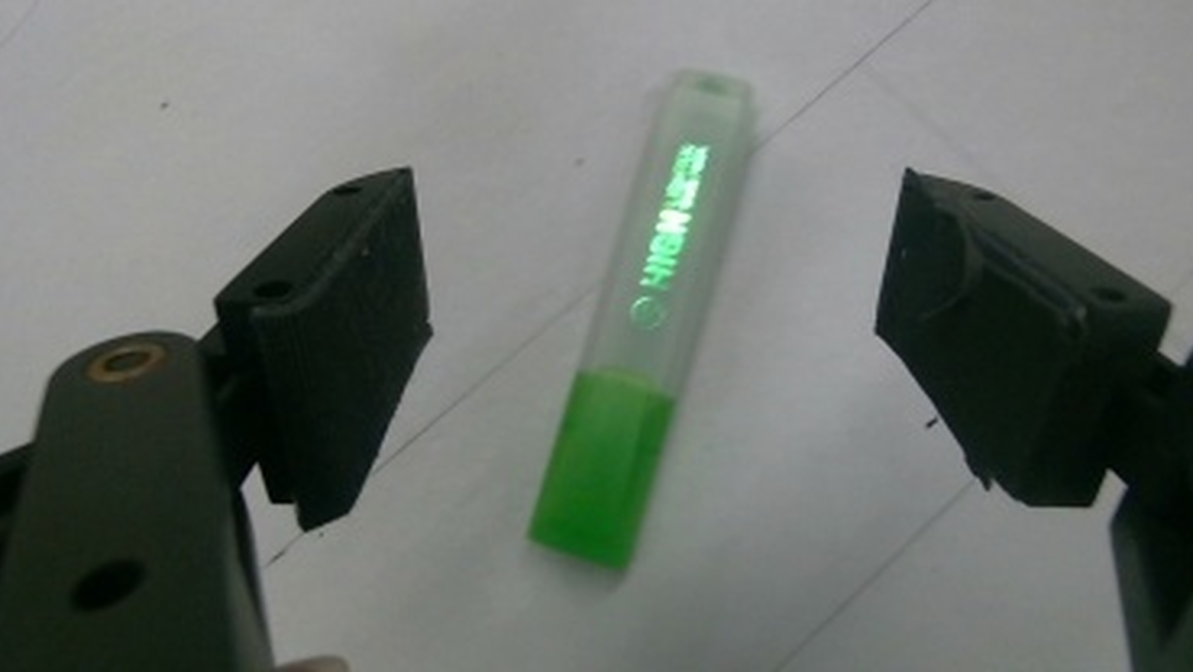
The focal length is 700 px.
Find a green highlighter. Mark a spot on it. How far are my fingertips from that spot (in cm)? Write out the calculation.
Where the fingertips would meet: at (639, 254), depth ≈ 10.8 cm
Green highlighter: at (670, 237), depth ≈ 17.0 cm
Forward = object depth - fingertip depth = 17.0 - 10.8 = 6.2 cm
Right of the fingertips ≈ 1.0 cm
Down from the fingertips ≈ -0.7 cm
Total distance = sqrt(forward^2 + right^2 + down^2) = sqrt(6.2^2 + 1.0^2 + (-0.7)^2) = 6.3 cm
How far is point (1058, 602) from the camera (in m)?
0.150
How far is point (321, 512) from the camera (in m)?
0.084
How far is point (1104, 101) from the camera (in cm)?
17.7
